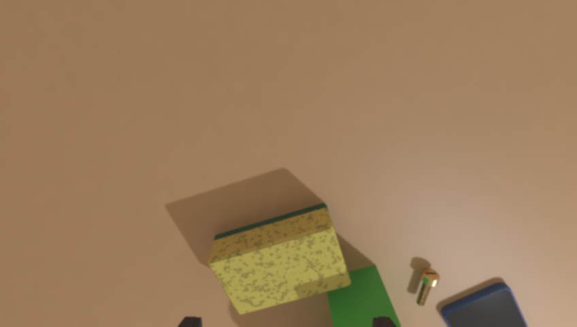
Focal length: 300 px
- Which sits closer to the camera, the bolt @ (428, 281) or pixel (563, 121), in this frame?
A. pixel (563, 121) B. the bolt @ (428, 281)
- A
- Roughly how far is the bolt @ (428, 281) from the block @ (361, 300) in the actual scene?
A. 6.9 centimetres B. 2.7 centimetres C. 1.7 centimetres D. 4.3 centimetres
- A
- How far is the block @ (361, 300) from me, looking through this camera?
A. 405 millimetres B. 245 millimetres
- B
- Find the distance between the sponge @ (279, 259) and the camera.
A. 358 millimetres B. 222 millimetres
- B
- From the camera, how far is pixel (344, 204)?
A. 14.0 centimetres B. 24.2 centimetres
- B
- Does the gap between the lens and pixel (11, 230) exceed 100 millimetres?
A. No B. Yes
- B
